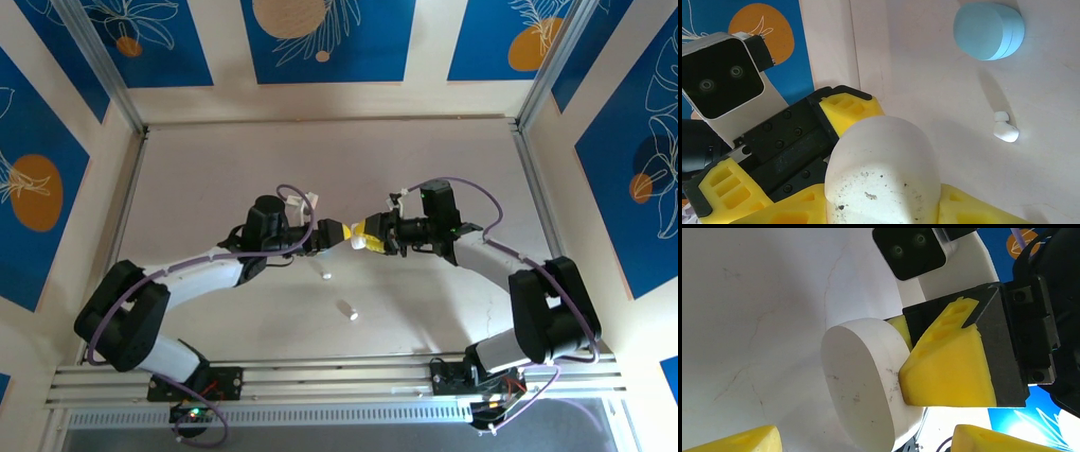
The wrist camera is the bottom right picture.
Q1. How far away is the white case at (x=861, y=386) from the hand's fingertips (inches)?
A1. The white case at (x=861, y=386) is 0.9 inches away.

